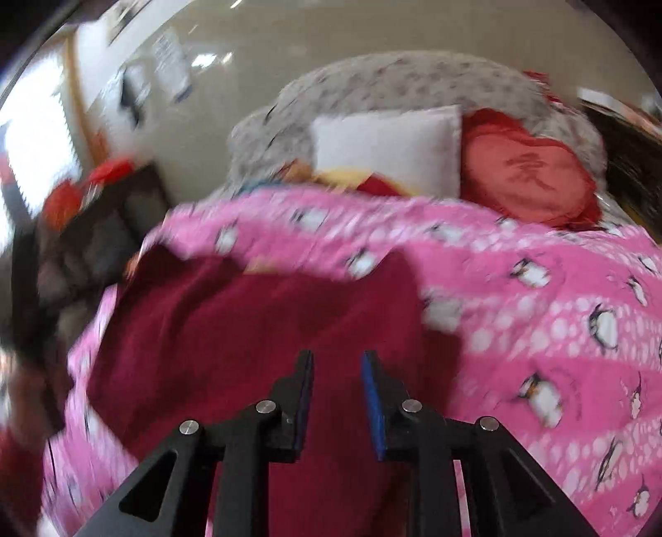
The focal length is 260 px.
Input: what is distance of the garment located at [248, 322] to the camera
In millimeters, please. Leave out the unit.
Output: 194
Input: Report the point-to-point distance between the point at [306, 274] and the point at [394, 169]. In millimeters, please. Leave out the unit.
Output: 443
